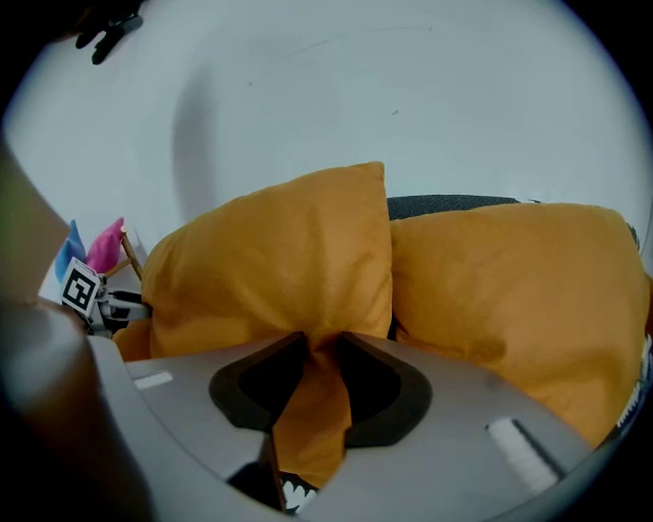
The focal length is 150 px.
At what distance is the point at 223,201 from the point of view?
351 mm

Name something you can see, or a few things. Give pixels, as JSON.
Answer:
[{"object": "cushion", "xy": [275, 265]}]

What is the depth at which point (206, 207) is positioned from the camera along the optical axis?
0.367 meters

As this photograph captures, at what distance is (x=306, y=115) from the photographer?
0.823ft

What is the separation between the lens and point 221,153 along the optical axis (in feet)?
0.947

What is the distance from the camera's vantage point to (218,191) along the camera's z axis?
0.336 metres

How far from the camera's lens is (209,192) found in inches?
13.32
